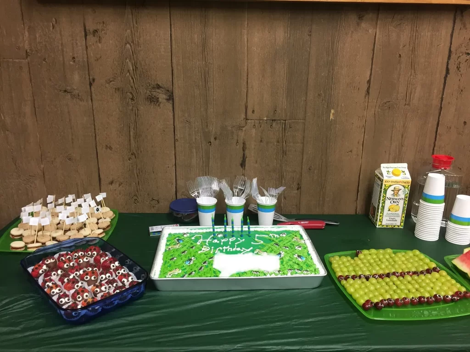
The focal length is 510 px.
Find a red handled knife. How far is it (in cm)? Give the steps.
Pixel: (307, 223)
Edges: (277, 223), (325, 225)
Size in the image = √((325 - 277)² + (225 - 223)²) = 48 px
Actual size ≈ 16.7 cm
Distance from the camera = focal length × actual size / size in the image = 510 × 16.7 / 48 = 177.4 cm
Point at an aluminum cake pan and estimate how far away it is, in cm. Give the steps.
Pixel: (234, 280)
Edges: (153, 268), (325, 269)
Size in the image = √((325 - 153)² + (269 - 268)²) = 172 px
Actual size ≈ 49.4 cm
Distance from the camera = focal length × actual size / size in the image = 510 × 49.4 / 172 = 146.5 cm
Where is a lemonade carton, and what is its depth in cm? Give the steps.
Pixel: (390, 195)
Edges: (385, 227), (395, 163)
Size in the image = √((395 - 385)² + (227 - 163)²) = 65 px
Actual size ≈ 22.1 cm
Distance from the camera = focal length × actual size / size in the image = 510 × 22.1 / 65 = 173.4 cm
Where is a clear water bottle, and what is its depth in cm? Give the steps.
Pixel: (450, 184)
Edges: (415, 221), (448, 156)
Size in the image = √((448 - 415)² + (221 - 156)²) = 73 px
Actual size ≈ 26.8 cm
Distance from the camera = focal length × actual size / size in the image = 510 × 26.8 / 73 = 187.2 cm
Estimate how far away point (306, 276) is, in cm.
145.5
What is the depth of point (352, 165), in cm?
186.9
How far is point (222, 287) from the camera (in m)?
1.476
